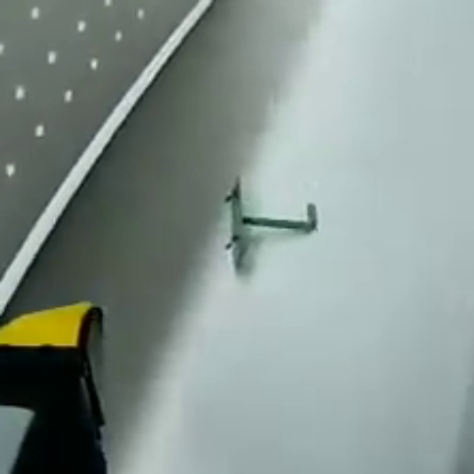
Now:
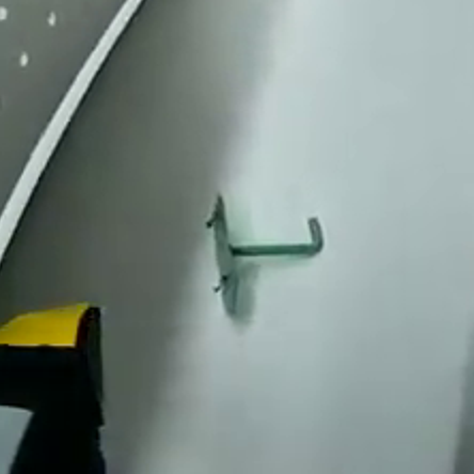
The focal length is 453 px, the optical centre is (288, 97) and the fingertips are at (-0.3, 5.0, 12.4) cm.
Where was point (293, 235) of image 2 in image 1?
[295, 214]
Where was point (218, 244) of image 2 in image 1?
[233, 214]
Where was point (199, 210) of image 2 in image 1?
[220, 192]
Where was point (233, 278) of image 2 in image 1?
[242, 242]
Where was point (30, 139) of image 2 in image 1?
[65, 161]
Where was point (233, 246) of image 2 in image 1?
[245, 217]
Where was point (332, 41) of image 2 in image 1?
[347, 71]
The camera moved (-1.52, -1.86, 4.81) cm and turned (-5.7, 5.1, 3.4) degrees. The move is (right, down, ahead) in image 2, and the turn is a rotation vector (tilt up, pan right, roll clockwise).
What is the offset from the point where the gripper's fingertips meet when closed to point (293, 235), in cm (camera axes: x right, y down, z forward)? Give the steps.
In image 1: (295, 214)
Lens distortion: small
Corrected for the turn = (295, 214) rotated by (5.7, -5.1, -3.4) degrees = (260, 168)
Disparity in y = 168 - 235 = -67 px
Pixels from centre = 168 - 97 = 71 px
Depth = (focal length · move down - pixels from centre · move ahead) / disparity = (453 · (-1.86) - 71 · 4.81) / (-67) = (-842.58 - 341.51) / (-67) = -1184.09 / (-67) = 17.7 cm
Right of the camera ≈ 0.2 cm
Down from the camera ≈ 5.6 cm
From the fingertips = (right, down, depth) - fingertips = (0.2, 5.6, 17.7) - (-0.3, 5.0, 12.4) = (0.5, 0.6, 5.3) cm
Would closing now pinch that exact spot? no
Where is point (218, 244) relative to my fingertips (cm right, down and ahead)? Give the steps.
In image 1: (233, 214)
Lens distortion: small
Corrected for the turn = (233, 214) rotated by (5.7, -5.1, -3.4) degrees = (199, 172)
Disparity in y = 172 - 244 = -72 px
Pixels from centre = 172 - 97 = 75 px
Depth = (focal length · move down - pixels from centre · move ahead) / disparity = (453 · (-1.86) - 75 · 4.81) / (-72) = (-842.58 - 360.75) / (-72) = -1203.33 / (-72) = 16.7 cm
Right of the camera ≈ -2.7 cm
Down from the camera ≈ 5.6 cm
From the fingertips = (right, down, depth) - fingertips = (-2.7, 5.6, 16.7) - (-0.3, 5.0, 12.4) = (-2.4, 0.6, 4.3) cm
Would closing now pinch that exact spot? no
